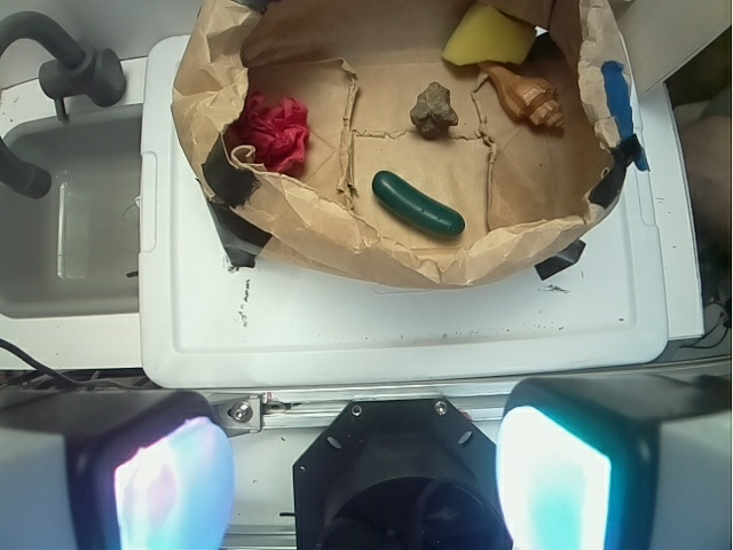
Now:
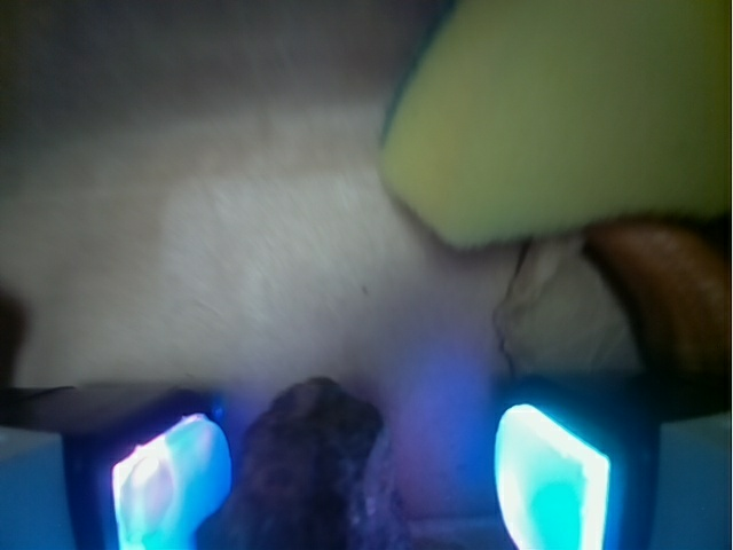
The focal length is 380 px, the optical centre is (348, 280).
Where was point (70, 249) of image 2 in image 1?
[373, 76]
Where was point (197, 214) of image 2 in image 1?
[403, 70]
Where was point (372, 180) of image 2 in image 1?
[442, 64]
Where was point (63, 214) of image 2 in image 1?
[371, 69]
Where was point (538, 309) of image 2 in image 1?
[480, 91]
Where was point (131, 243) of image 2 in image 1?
[388, 75]
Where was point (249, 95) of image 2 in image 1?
[415, 46]
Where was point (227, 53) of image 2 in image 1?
[412, 36]
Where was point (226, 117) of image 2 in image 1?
[409, 50]
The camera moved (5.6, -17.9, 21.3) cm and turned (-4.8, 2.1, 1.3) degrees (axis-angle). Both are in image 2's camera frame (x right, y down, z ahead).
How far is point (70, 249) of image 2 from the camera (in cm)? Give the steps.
Same point in image 1: (373, 76)
Lens distortion: too large to triangulate
Estimated depth ≈ 6.6 cm
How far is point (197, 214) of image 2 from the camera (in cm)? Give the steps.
Same point in image 1: (403, 70)
Lens distortion: small
With the camera's turn undone = (403, 70) rotated by (4.8, -2.1, -1.3) degrees = (386, 26)
Parallax in x = 386 - 197 = 189 px
Pixels from centre = 386 - 348 = 38 px
Depth = (focal length · move right - pixels from centre · move ahead) / parallax = (380 · 5.6 - 38 · 21.3) / 189 = (2128 - 809.4) / 189 = 1318.6 / 189 = 7.0 cm
